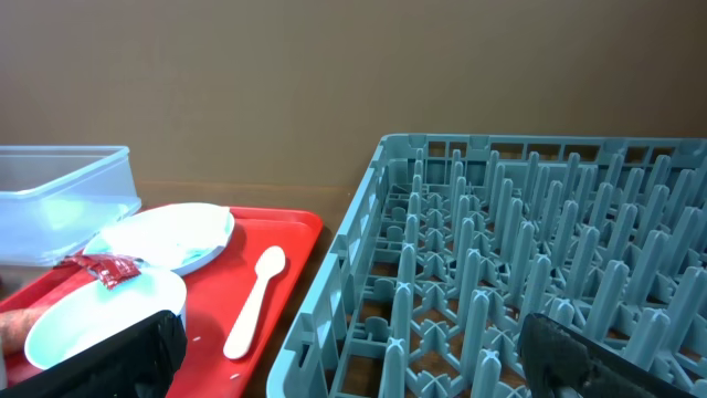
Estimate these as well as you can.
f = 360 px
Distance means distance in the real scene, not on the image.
From the spot at [653, 117] to the spot at [132, 310] it is 70 cm.
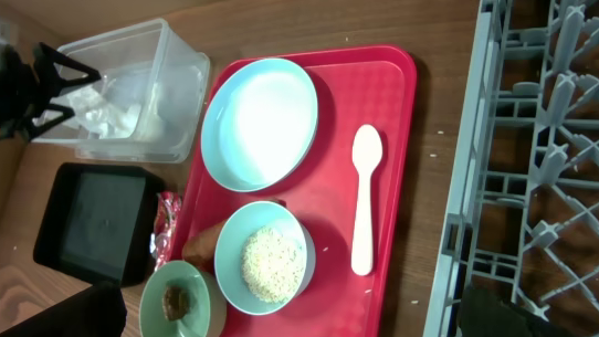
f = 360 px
From the spot at [399, 272] to the spot at [369, 45] it is 27 cm.
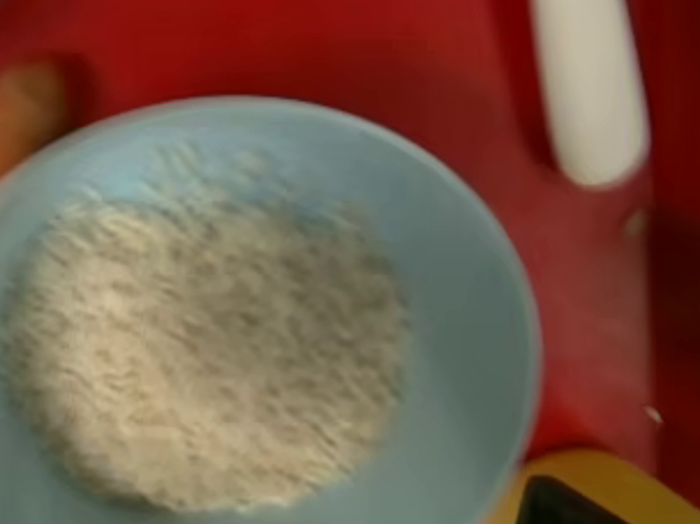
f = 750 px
From the spot at [393, 81] to the spot at [380, 190] it is 3 cm.
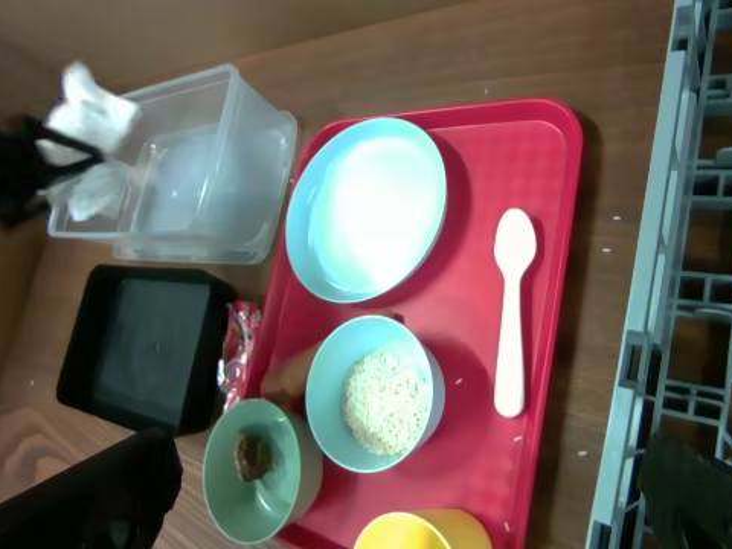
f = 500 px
From the spot at [113, 70] to the spot at [470, 471] it is 84 cm.
